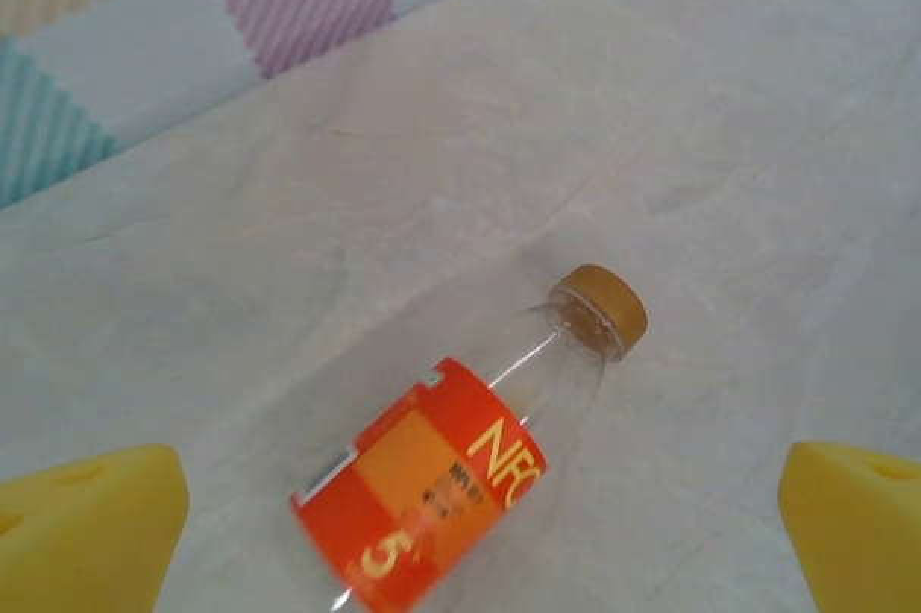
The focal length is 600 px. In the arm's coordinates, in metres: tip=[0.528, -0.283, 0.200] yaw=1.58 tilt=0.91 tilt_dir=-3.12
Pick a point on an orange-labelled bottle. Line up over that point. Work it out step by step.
Orange-labelled bottle: at (440, 477)
Spot straight below the gripper: (486, 511)
Gap right in the image ~ -0.015 m
Gap up in the image ~ 0.011 m
Image right, in the arm's axes = (cos(yaw), sin(yaw)) = (cos(1.58), sin(1.58)) = (-0.009, 1.000)
Image up, in the arm's axes = (-sin(yaw), cos(yaw)) = (-1.000, -0.009)
Move = gap right * image right + gap up * image up = -0.015 * (-0.009, 1.000) + 0.011 * (-1.000, -0.009) = (-0.011, -0.015) m
Goal = tip + move = (0.528, -0.283) + (-0.011, -0.015) = (0.517, -0.298) m
Distance to move = sqrt((-0.011)**2 + (-0.015)**2) = 0.019 m
Lined up before moving (within 0.02 m)? 0.019 < 0.02, so yes
